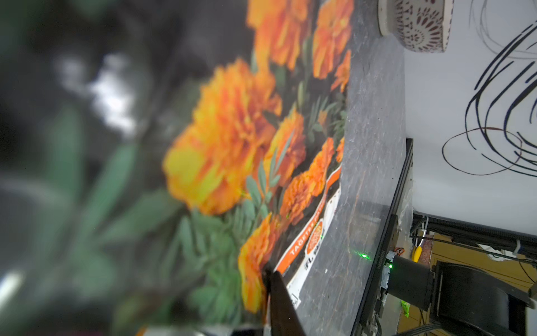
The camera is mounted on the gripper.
- gripper advance to level with the brown-and-cream patterned bowl at (416,20): 160 millimeters
- fingertip centering move for the brown-and-cream patterned bowl at (416,20): 145 millimeters right; 127 millimeters up
